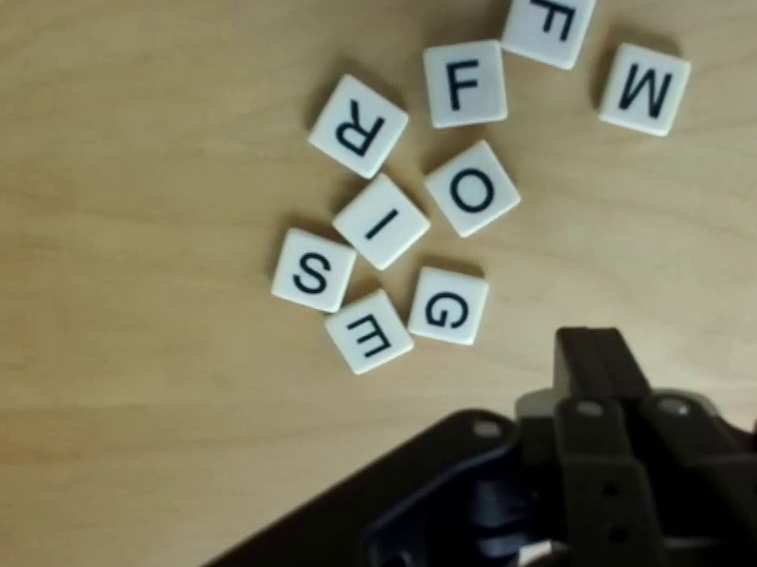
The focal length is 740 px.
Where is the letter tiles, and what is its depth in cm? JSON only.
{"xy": [473, 190], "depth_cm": 18.8}
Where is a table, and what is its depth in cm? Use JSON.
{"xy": [15, 492], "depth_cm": 21.4}
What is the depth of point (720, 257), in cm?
20.2
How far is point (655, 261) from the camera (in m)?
0.20
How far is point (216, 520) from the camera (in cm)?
22.1
